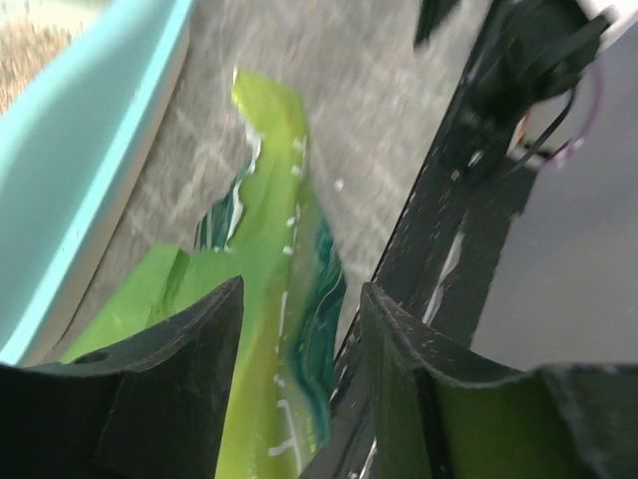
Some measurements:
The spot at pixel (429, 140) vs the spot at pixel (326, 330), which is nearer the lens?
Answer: The spot at pixel (326, 330)
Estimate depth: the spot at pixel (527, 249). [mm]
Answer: 424 millimeters
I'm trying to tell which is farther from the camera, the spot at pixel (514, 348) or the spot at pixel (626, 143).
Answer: The spot at pixel (626, 143)
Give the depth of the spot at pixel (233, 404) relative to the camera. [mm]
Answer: 172 millimeters
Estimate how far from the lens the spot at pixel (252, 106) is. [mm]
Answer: 220 millimeters
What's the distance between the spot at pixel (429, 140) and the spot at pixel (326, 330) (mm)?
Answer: 268 millimeters
